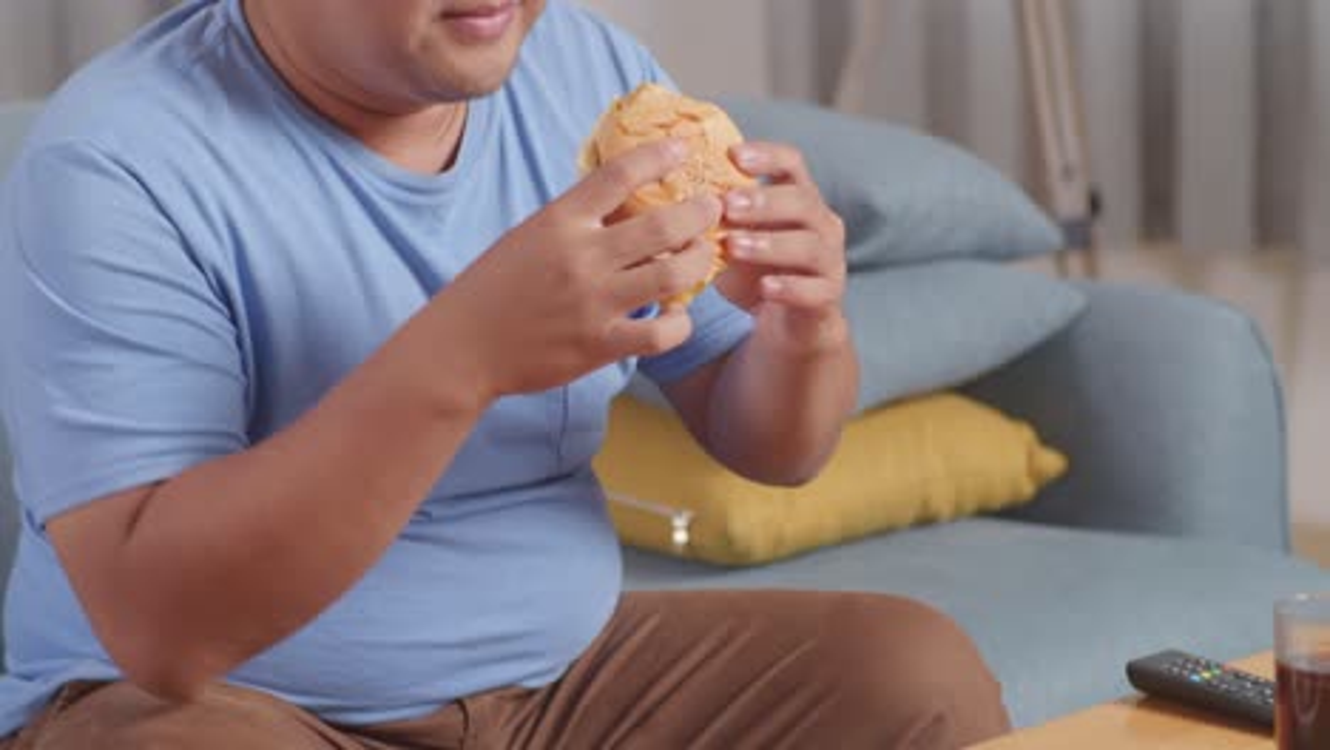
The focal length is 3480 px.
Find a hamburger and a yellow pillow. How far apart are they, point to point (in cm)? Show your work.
Hamburger: pixel (689, 174), depth ≈ 209.6 cm
Yellow pillow: pixel (836, 504), depth ≈ 308.0 cm
Difference across the image ≈ 27.2 cm
Depth difference = 308.0 - 209.6 = 98.4 cm
Total distance = √(difference across the image² + depth difference²) = √(27.2² + 98.4²) = 102.1 cm
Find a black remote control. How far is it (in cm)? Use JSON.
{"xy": [1203, 686], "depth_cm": 222.7}
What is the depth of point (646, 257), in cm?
199.9
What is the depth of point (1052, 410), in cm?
334.1
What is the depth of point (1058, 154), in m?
4.167
